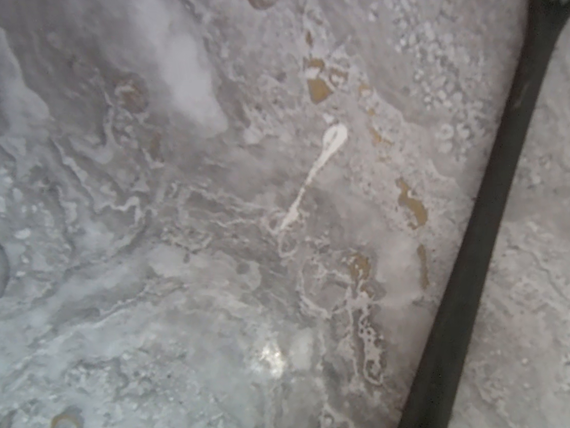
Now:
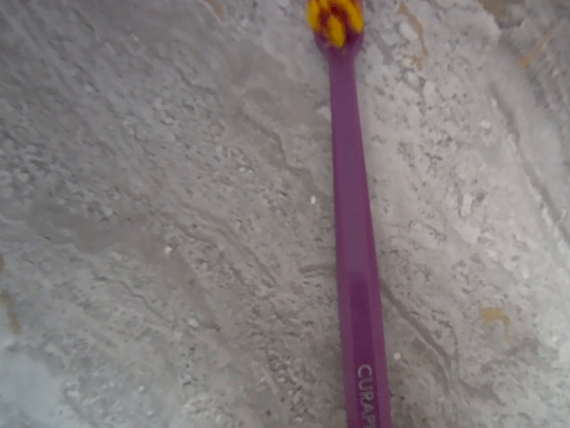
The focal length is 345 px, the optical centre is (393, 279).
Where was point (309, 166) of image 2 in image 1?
out of view
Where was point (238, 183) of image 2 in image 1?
out of view
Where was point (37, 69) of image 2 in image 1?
[503, 19]
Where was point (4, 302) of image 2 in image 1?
[420, 257]
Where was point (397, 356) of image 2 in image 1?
out of view
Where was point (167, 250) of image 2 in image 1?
out of view
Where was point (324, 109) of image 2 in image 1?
out of view
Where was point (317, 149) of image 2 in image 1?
out of view
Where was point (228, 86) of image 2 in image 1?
out of view
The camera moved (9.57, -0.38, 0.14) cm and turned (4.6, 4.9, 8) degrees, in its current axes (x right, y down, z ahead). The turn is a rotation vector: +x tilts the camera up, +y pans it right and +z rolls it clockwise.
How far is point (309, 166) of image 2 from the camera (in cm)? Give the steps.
Match in image 1: out of view, so can't triangulate
Depth ≈ 9.0 cm
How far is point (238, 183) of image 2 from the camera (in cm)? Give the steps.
Match in image 1: out of view, so can't triangulate
Depth ≈ 8.9 cm
